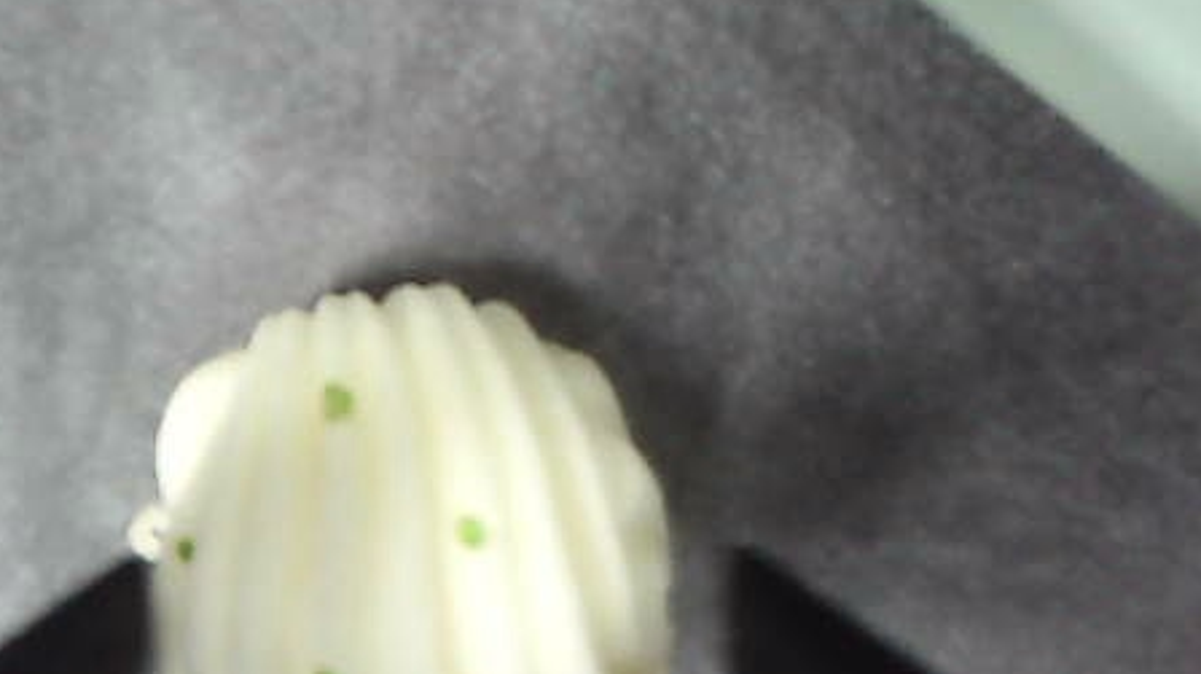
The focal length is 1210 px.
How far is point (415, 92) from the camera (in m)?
0.128
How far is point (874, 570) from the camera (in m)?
0.129
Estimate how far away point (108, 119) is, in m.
0.133
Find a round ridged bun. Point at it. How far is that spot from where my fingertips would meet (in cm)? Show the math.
Where the fingertips would meet: at (442, 593), depth ≈ 12.3 cm
Round ridged bun: at (401, 535), depth ≈ 10.4 cm
Forward = object depth − fingertip depth = 10.4 − 12.3 = -1.9 cm
Right of the fingertips ≈ -0.4 cm
Down from the fingertips ≈ -1.0 cm
Total distance = √(forward² + right² + down²) = √((-1.9)² + (-0.4)² + (-1.0)²) = 2.2 cm
